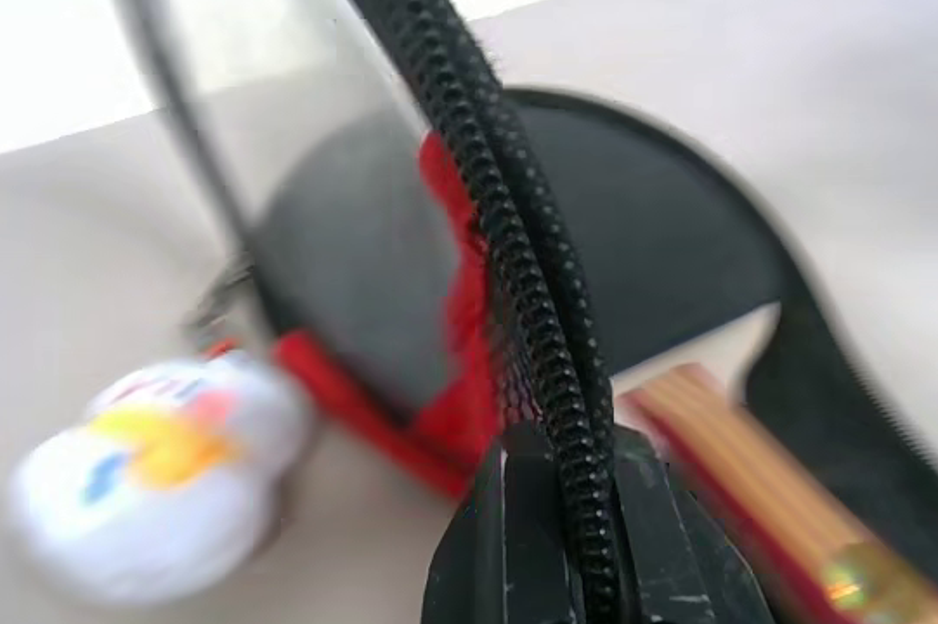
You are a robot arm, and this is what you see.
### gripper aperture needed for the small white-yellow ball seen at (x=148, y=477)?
approx. 7.5cm

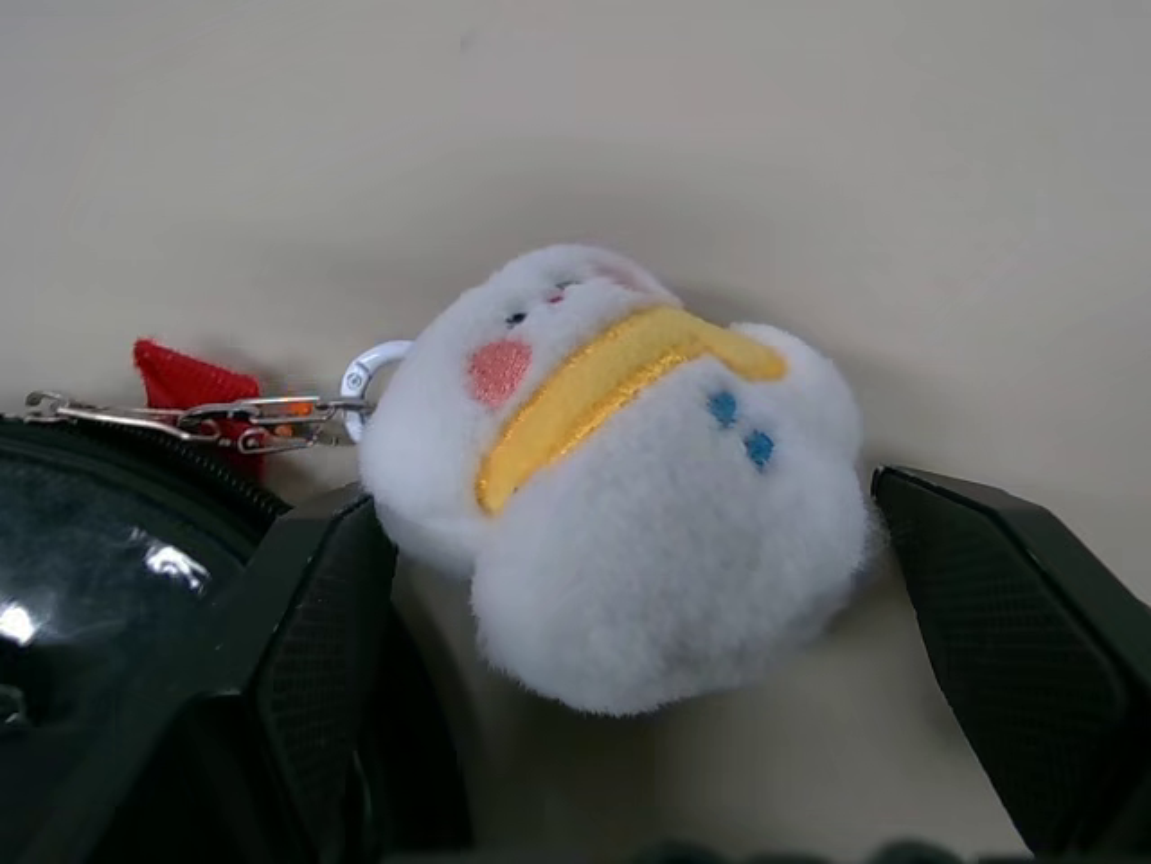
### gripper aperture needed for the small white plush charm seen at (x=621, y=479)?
approx. 5.6cm

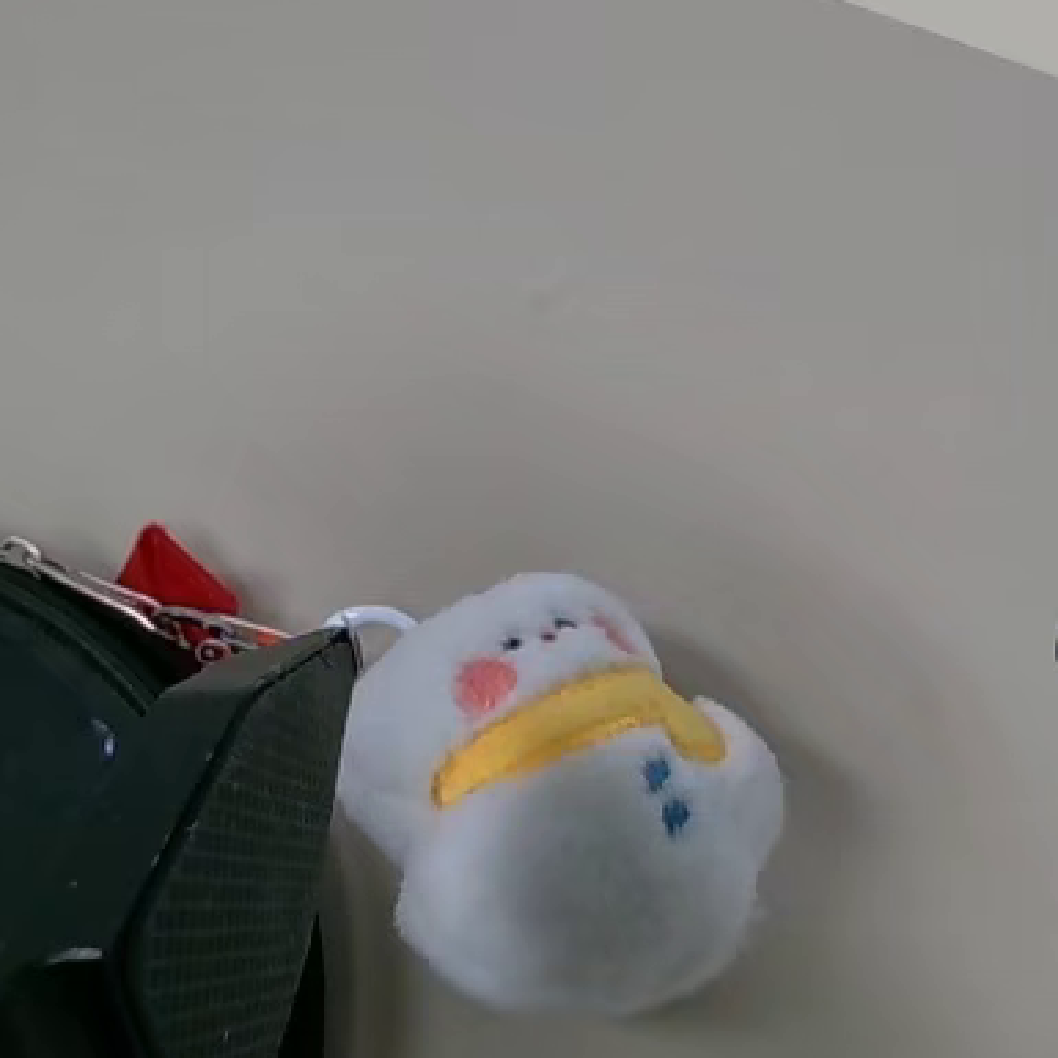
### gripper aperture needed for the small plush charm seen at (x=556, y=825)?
approx. 6.3cm

